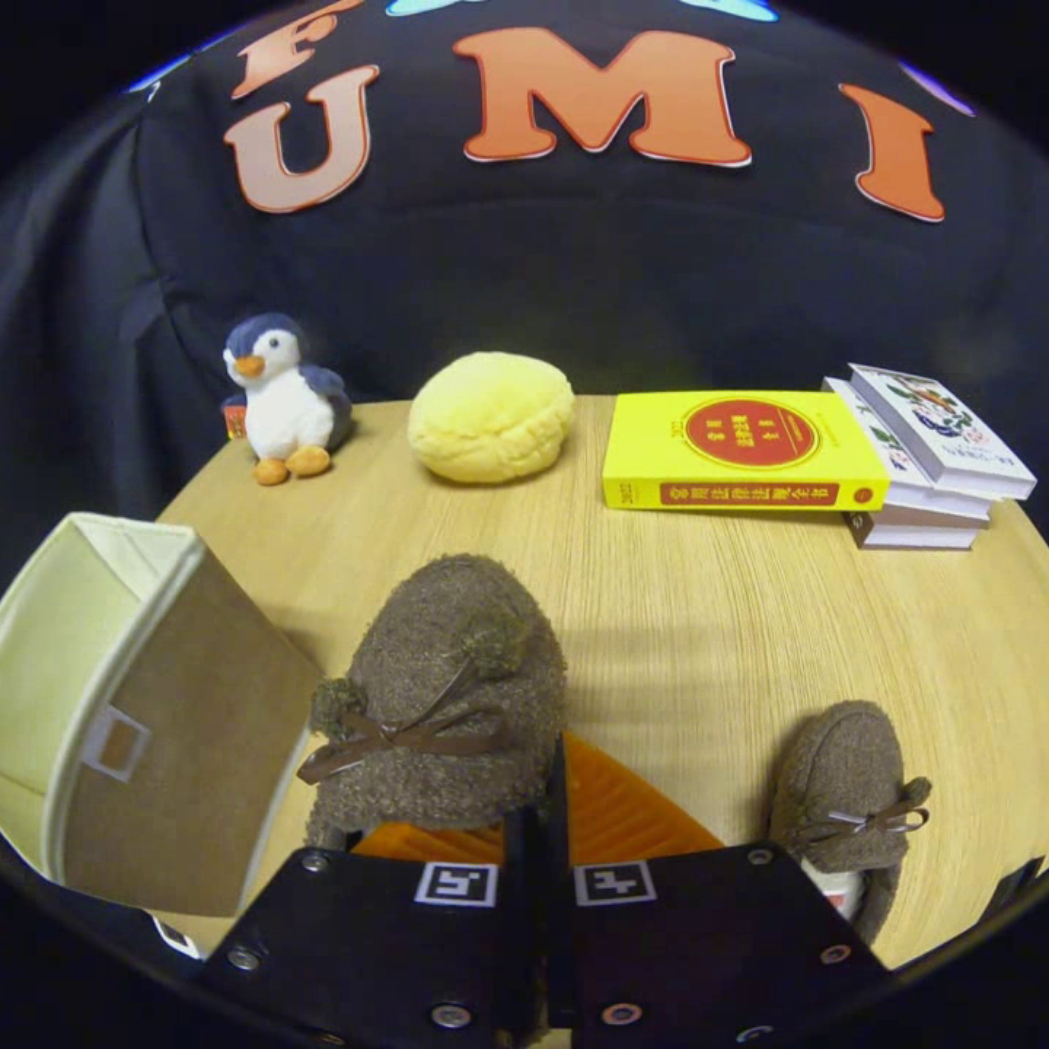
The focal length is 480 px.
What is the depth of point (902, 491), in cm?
33.7
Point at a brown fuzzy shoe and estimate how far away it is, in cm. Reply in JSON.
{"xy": [439, 701], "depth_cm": 11.9}
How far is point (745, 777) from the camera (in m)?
0.25
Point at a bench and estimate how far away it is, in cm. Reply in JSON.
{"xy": [701, 612], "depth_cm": 34.2}
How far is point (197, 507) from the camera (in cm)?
51.0
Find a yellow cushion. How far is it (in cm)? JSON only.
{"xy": [490, 417], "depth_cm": 41.9}
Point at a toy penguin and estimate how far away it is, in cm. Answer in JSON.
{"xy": [281, 397], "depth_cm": 47.5}
